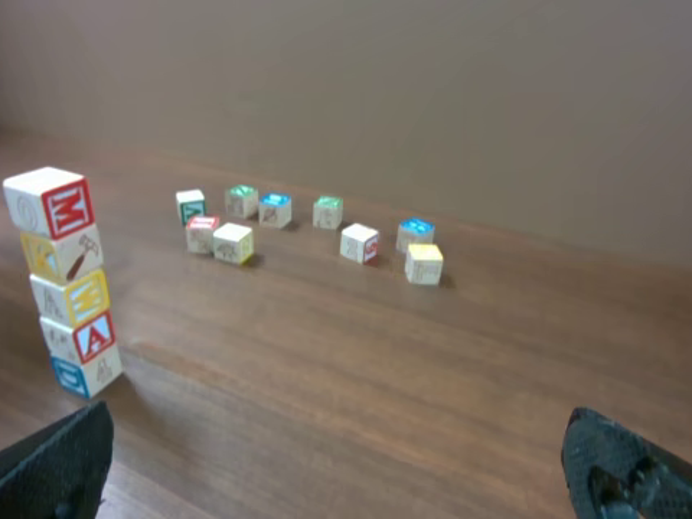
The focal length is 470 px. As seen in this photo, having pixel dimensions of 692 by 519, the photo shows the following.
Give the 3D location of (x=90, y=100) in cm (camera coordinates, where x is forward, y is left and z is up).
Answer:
(78.6, 43.7, 27.2)

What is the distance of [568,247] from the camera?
1.874 ft

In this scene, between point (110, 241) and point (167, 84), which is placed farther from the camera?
point (167, 84)

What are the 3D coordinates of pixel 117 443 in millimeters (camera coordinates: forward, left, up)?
(287, 142, -115)

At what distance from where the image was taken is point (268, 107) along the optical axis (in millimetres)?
661

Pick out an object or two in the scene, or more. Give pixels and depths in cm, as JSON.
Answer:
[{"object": "tower", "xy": [65, 281], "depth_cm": 27.2}]

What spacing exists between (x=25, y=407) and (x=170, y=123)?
1.774 ft

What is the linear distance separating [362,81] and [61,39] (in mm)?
533

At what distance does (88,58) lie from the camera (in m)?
0.75

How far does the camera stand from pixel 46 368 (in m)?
0.34

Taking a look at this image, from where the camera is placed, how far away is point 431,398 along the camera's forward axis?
0.34 metres

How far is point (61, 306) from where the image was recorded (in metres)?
0.28

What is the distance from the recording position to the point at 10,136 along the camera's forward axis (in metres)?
0.83

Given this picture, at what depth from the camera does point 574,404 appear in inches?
13.52

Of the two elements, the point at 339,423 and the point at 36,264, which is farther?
the point at 339,423

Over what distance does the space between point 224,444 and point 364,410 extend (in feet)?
0.31

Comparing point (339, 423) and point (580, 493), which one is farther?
point (339, 423)

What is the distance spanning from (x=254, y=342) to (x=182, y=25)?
0.51 m
